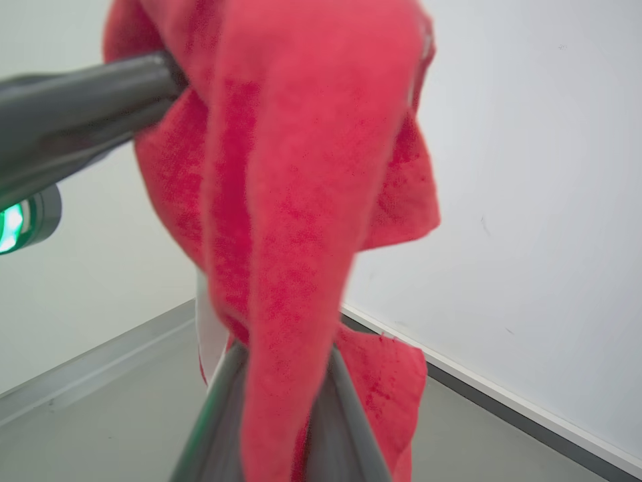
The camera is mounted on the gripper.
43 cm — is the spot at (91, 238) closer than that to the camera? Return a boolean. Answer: false
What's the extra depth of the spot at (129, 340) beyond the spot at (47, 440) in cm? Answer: 19.8 cm
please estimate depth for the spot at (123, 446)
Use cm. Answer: 45.8 cm
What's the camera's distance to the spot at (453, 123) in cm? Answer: 53.2 cm
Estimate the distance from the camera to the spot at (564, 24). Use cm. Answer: 40.1 cm
